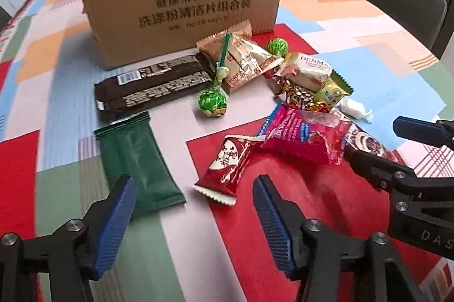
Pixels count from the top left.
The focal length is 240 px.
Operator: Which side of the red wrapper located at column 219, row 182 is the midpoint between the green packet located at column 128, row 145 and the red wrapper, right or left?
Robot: left
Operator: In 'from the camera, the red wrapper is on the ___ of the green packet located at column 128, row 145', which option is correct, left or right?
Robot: right
